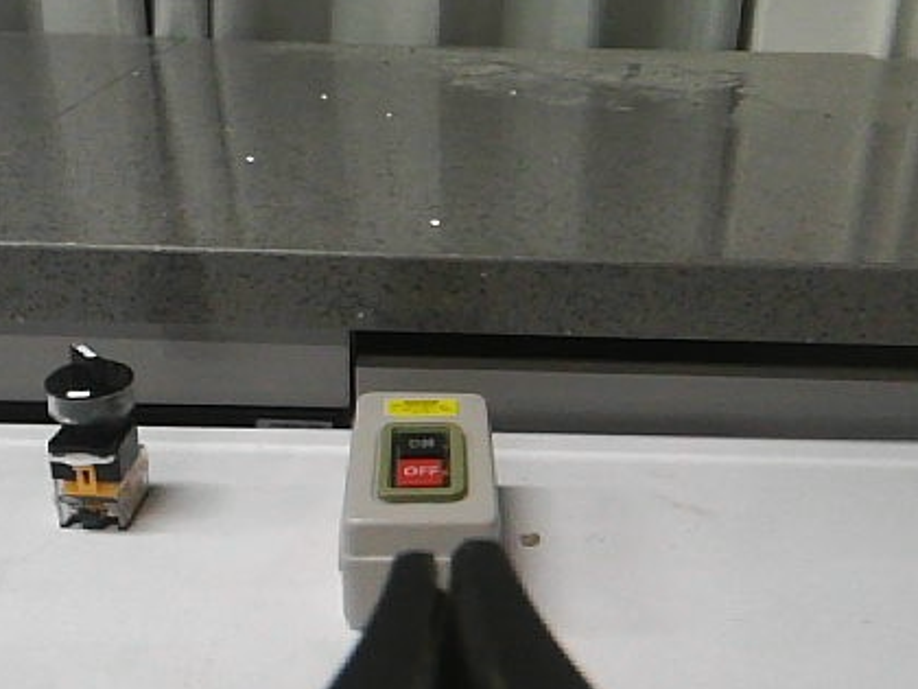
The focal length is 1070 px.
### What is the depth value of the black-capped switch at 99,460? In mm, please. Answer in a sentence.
The range from the camera to the black-capped switch at 99,460 is 437 mm.

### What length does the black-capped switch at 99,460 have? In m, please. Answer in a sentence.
A ruler laid along the black-capped switch at 99,460 would read about 0.075 m.

